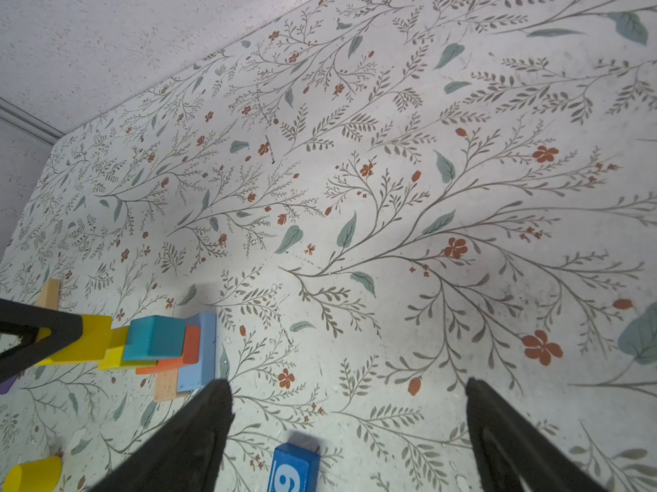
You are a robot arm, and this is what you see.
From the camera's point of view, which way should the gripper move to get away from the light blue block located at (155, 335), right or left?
right
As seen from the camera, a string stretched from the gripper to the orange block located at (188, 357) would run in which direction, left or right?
left
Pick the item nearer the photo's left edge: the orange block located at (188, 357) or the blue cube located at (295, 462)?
the orange block
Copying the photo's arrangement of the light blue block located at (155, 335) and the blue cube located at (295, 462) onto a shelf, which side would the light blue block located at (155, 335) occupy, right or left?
left
